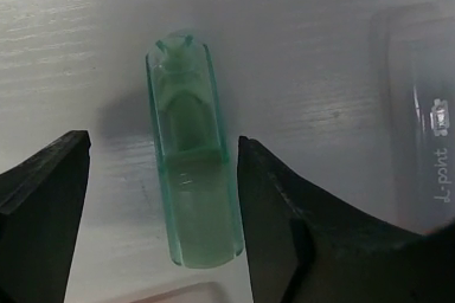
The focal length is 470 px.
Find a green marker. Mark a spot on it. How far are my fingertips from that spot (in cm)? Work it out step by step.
Where the fingertips would meet: at (159, 145), depth ≈ 14.9 cm
Green marker: at (198, 186), depth ≈ 15.2 cm
Ahead = object depth - fingertip depth = 15.2 - 14.9 = 0.3 cm
Right of the fingertips ≈ 1.2 cm
Down from the fingertips ≈ 1.4 cm
Total distance = √(ahead² + right² + down²) = √(0.3² + 1.2² + 1.4²) = 1.9 cm
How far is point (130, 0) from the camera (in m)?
0.15
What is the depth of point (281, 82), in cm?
15.4
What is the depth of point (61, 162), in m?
0.11
